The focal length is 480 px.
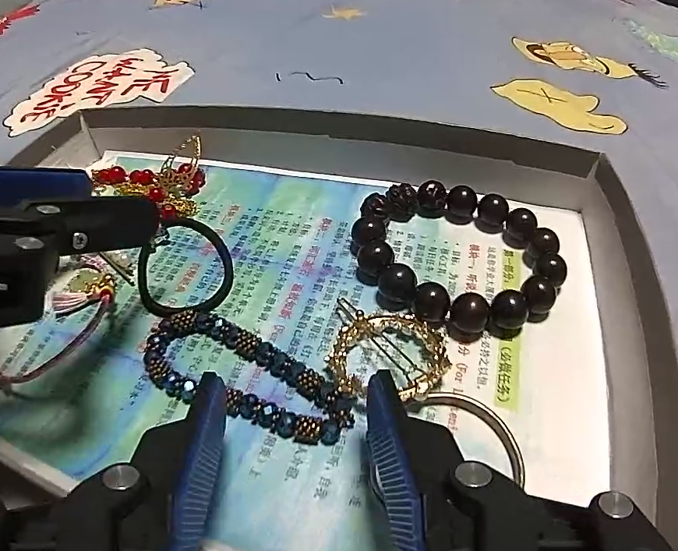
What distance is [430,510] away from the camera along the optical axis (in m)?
0.07

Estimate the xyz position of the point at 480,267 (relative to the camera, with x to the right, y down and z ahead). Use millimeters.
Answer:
(58, -3, 190)

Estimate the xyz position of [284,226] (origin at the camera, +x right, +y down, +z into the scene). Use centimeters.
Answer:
(-2.4, -2.2, 21.3)

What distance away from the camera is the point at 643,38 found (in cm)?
47.0

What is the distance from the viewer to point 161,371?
0.15 m

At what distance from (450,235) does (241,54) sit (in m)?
0.27

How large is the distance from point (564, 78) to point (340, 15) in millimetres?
242

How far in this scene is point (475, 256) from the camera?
195 mm

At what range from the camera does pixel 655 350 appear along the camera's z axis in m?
0.13

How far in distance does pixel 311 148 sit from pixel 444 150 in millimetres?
66

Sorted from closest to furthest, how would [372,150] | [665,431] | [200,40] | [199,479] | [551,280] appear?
[199,479] < [665,431] < [551,280] < [372,150] < [200,40]

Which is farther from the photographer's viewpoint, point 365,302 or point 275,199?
point 275,199

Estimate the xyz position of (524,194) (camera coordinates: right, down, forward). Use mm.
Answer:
(89, -38, 214)

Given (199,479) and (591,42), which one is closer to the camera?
(199,479)

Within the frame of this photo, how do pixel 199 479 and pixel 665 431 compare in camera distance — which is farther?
pixel 665 431

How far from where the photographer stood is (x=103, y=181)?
0.24 metres

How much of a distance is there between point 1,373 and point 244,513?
4.44 inches

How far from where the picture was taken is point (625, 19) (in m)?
0.53

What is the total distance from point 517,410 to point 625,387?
0.04m

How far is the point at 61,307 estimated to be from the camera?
7.01 inches

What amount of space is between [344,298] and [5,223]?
0.12m

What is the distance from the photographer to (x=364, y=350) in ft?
0.54

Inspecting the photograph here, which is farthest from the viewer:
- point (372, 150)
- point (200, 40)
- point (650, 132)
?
point (200, 40)
